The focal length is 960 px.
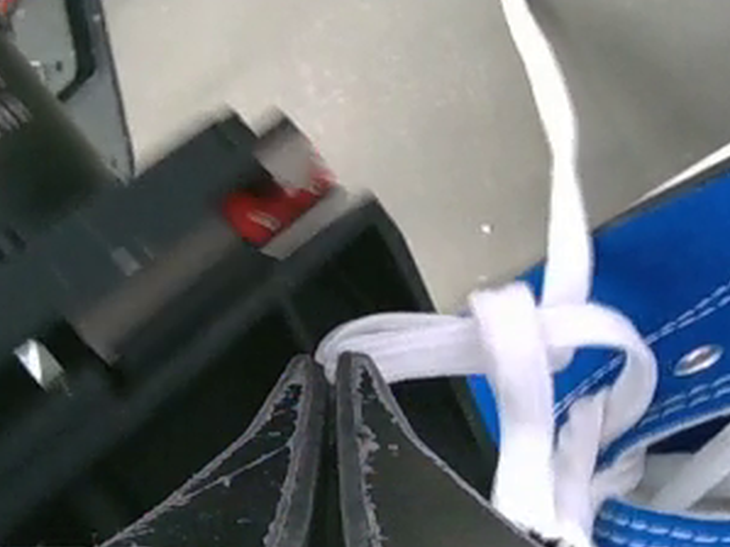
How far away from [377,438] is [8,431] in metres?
0.049

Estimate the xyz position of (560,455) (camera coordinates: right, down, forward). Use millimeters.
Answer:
(33, 31, 164)

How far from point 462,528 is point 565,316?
0.085 meters

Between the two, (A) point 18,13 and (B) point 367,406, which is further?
(A) point 18,13

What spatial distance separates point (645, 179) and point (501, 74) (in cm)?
5.1

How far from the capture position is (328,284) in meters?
0.159

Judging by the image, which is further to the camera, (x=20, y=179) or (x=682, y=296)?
(x=682, y=296)

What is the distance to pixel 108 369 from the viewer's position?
12.9 centimetres

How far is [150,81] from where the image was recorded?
0.381 m

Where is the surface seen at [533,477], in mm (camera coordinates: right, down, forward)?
(27, 33, 157)

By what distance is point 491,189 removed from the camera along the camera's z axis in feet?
0.849

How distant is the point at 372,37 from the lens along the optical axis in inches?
11.28

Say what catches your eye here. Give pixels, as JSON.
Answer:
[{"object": "white flat lace", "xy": [550, 115]}]

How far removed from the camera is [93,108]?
1.356 ft

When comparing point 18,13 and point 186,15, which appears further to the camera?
point 18,13

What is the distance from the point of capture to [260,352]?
14.7cm

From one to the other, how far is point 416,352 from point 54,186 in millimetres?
62

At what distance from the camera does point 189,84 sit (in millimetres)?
361
